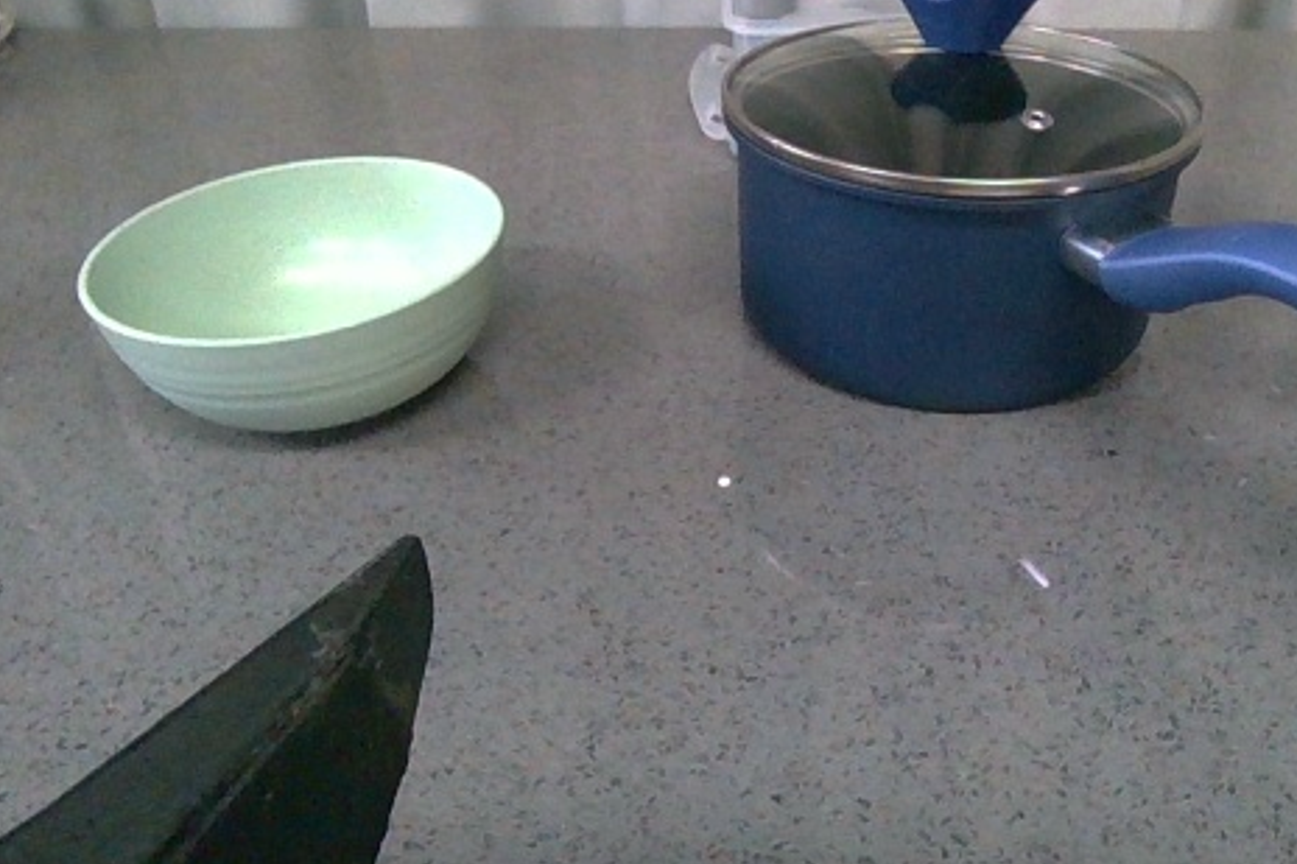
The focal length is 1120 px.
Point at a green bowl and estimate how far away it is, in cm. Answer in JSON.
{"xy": [283, 297], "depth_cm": 42.9}
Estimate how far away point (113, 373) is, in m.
0.41
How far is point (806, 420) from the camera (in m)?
0.39
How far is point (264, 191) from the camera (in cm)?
42.6
